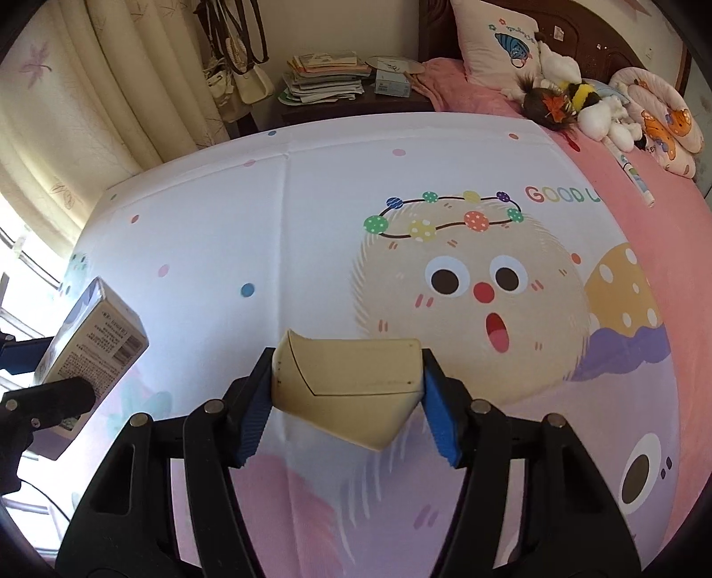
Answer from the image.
Question: Estimate the camera's range to the surface at (137, 368).
Answer: Somewhere near 14.8 centimeters.

Question: What depth would a depth sensor at the camera report for the surface at (533, 235)?
Answer: It's roughly 17.3 centimeters from the lens.

Question: distance camera the surface at (335, 171)
Answer: 22.4 centimeters from the camera.

Question: Is the surface at (183, 233) located more distant from the camera compared to the surface at (322, 400)? Return a boolean.
Answer: true

Question: Say the depth of the surface at (120, 276).
Answer: Close to 19.5 centimeters.

Question: Say the depth of the surface at (316, 155).
Answer: It's 24.0 centimeters away.

Question: If I drew a straight line from the surface at (533, 235) to the surface at (322, 400), how long would it be?
Answer: Approximately 18.8 centimeters.

